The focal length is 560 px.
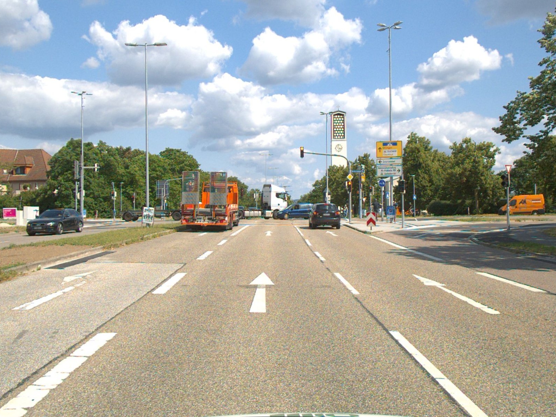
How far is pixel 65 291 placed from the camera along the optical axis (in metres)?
9.92

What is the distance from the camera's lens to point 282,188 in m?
65.0

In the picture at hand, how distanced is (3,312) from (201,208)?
96.3ft

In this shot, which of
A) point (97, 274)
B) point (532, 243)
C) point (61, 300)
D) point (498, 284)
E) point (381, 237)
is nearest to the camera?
point (61, 300)

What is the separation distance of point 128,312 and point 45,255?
8.32 metres

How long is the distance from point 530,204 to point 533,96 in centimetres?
4467

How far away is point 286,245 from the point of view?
21756 millimetres

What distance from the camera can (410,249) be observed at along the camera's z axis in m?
20.2

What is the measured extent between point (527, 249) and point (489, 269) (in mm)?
5682

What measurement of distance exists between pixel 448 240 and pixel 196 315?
1883 centimetres

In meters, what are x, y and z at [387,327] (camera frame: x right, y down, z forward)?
(1.41, 1.46, 7.19)

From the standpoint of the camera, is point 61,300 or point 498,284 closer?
point 61,300

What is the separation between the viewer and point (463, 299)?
31.1ft

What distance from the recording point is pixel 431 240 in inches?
982

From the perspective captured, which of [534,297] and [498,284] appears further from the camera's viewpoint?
[498,284]

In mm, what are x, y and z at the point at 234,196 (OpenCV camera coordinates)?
(-3028, -765, 39260)

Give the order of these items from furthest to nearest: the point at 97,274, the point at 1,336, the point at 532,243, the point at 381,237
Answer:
1. the point at 381,237
2. the point at 532,243
3. the point at 97,274
4. the point at 1,336

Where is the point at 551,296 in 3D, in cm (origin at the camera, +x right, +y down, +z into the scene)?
(481, 148, 982)

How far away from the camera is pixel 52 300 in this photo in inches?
351

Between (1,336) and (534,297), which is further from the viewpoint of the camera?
(534,297)

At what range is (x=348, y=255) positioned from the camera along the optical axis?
17.6 m

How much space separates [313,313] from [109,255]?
1007 centimetres

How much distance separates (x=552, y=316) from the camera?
806 cm
